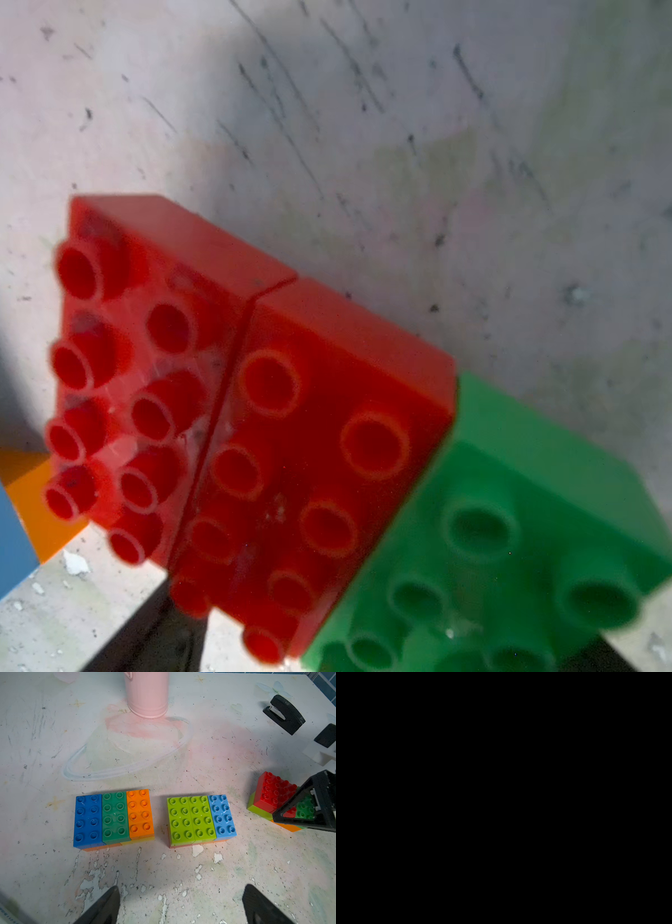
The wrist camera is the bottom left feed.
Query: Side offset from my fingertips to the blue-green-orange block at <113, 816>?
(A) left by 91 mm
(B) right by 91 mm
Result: A
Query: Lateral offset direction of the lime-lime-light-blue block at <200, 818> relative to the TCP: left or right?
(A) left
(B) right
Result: B
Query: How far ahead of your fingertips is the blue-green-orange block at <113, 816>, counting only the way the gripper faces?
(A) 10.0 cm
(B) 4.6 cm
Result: A
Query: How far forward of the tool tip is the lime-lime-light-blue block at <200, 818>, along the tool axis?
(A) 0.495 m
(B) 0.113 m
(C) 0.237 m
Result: B
